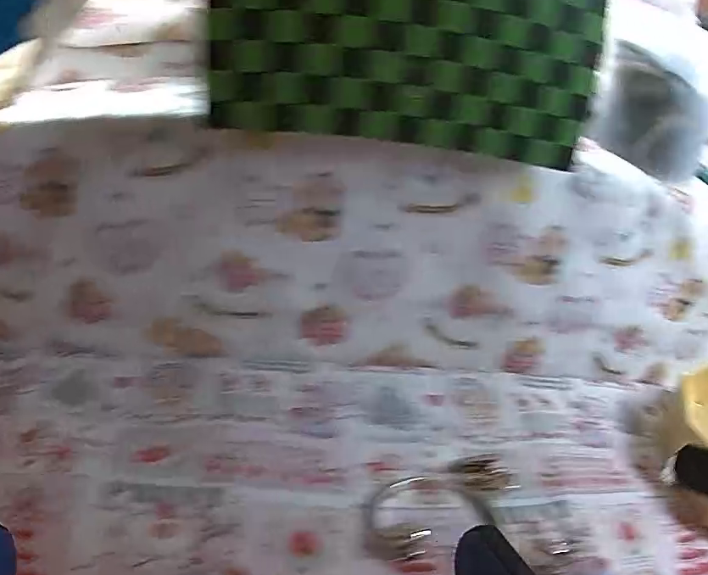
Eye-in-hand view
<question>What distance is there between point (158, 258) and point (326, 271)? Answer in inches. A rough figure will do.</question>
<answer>About 3in apart.</answer>
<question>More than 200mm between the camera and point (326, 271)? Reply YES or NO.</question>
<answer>YES</answer>
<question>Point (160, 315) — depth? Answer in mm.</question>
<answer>Approximately 268mm.</answer>
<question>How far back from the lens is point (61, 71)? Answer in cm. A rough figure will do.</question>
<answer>Estimated at 28cm.</answer>
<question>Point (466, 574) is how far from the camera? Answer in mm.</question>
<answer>It's 98mm away.</answer>
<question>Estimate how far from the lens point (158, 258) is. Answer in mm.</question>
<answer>I'd estimate 251mm.</answer>
